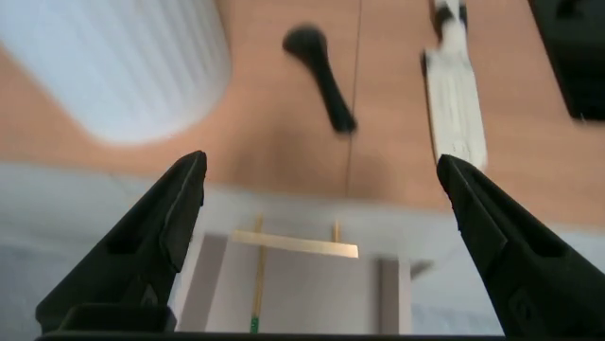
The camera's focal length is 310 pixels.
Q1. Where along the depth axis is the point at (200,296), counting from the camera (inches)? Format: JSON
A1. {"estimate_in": 21.5}

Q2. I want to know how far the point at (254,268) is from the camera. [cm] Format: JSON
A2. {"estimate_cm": 60.0}

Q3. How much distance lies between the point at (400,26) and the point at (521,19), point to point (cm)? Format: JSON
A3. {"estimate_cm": 14.5}

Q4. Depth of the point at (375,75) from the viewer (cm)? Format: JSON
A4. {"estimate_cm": 32.8}

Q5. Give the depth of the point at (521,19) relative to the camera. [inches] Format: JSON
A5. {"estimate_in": 14.6}

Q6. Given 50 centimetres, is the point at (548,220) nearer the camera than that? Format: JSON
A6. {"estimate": true}

